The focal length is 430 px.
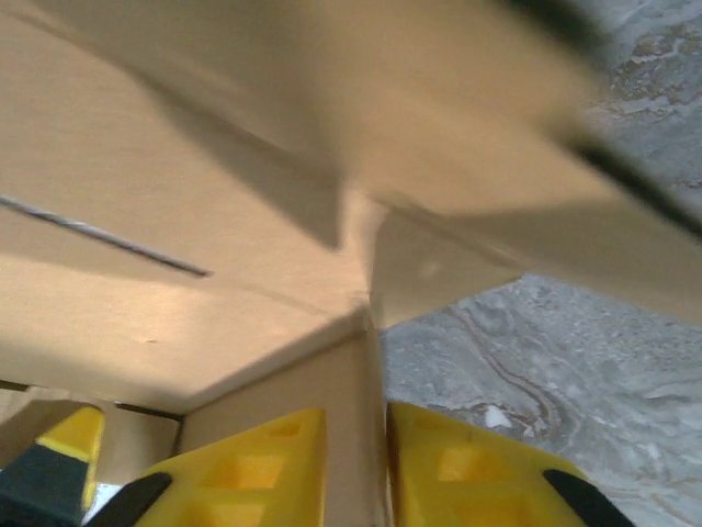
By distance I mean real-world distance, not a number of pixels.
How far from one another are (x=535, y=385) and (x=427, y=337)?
101 millimetres

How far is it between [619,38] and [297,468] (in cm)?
29.9

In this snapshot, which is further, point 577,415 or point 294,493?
point 577,415

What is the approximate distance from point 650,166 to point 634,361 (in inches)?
4.60

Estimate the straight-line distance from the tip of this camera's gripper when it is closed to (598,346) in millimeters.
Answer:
240

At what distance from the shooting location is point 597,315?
0.27 m

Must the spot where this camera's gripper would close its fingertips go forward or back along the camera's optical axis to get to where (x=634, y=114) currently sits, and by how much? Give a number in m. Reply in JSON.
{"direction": "forward", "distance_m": 0.155}

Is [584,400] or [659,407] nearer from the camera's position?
[659,407]

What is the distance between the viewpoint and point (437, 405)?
1.241ft

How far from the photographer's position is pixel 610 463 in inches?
10.75

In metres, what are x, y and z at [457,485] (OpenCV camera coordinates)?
(0.015, 0.032, 0.060)

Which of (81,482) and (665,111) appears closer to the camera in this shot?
(665,111)

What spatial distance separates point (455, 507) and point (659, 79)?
277mm

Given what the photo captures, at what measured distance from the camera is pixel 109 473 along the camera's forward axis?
298 millimetres

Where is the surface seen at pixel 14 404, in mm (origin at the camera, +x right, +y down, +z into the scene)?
(-223, 93, 280)

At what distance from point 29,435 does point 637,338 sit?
0.39 meters

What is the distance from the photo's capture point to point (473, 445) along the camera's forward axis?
7.2 centimetres

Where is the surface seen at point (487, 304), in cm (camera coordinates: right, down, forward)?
(10.5, 3.2, 33.2)

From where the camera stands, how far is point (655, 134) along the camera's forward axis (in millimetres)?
242

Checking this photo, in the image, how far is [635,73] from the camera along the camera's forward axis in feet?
0.81

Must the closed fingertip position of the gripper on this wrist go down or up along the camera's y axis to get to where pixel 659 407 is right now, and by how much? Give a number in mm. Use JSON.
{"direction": "down", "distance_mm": 50}

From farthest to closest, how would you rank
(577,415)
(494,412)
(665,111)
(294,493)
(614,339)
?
(494,412) → (577,415) → (614,339) → (665,111) → (294,493)

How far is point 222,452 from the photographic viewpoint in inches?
2.80

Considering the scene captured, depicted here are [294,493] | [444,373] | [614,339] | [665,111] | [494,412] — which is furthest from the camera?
[444,373]

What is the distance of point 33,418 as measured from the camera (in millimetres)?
283

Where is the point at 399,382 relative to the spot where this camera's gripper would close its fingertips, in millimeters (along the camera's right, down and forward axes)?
(44, 78, 317)
